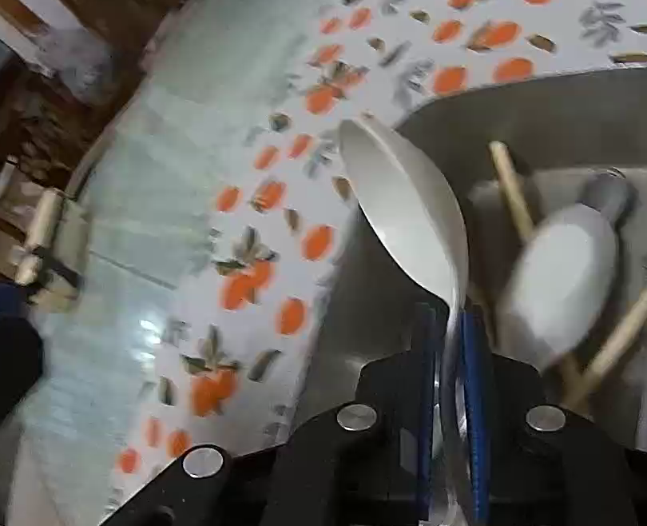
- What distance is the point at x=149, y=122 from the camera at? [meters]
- 0.644 meters
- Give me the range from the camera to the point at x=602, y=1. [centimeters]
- 19.5 centimeters
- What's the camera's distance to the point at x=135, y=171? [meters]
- 0.585 meters
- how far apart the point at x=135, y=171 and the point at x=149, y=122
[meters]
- 0.099 meters
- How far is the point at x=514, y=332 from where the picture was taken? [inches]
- 5.3 inches
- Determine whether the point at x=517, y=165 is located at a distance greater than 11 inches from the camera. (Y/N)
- N
